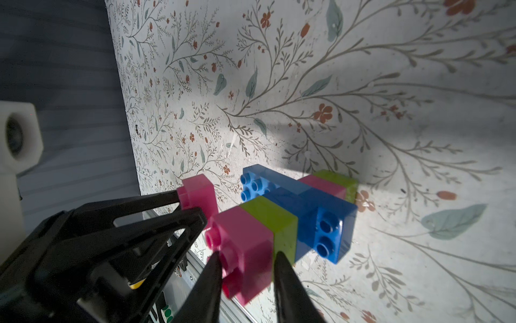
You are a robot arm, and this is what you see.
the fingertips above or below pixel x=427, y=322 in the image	Above.
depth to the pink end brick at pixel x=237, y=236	9 cm.
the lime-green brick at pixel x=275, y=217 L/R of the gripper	Right.
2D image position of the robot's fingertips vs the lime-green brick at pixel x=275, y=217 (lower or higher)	Lower.
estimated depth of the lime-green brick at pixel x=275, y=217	10 cm.
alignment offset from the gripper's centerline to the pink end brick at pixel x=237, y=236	1 cm to the left; 2 cm up.
